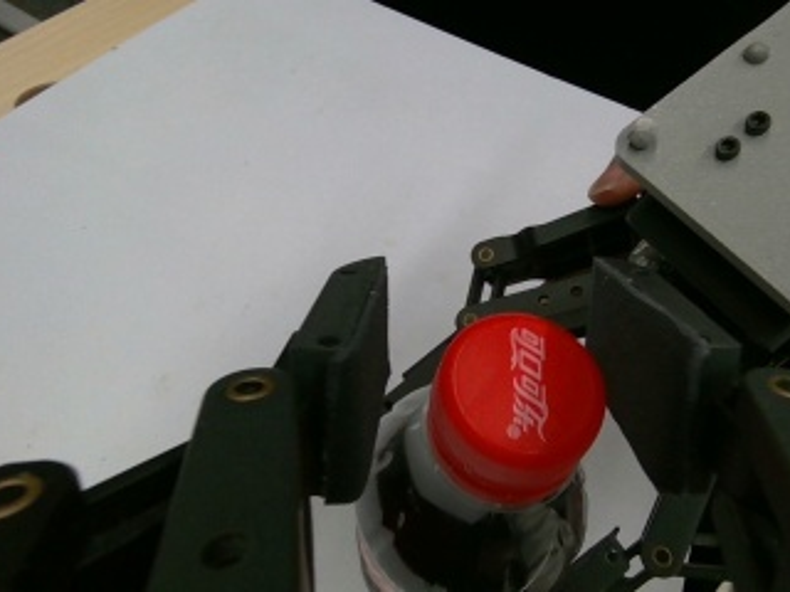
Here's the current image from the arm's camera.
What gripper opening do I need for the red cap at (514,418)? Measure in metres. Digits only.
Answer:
0.028
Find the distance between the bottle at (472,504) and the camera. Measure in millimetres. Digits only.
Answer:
96
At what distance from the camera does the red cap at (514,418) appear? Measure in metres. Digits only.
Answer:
0.087
